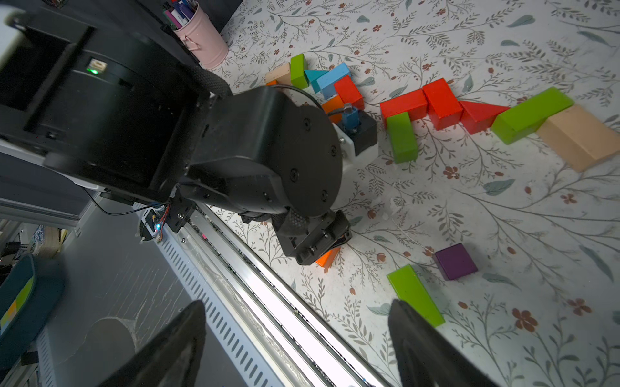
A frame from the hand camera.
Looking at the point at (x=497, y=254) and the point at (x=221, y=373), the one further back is the point at (x=221, y=373).
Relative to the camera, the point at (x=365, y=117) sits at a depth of 9 inches.
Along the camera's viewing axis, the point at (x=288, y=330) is 12 inches out.
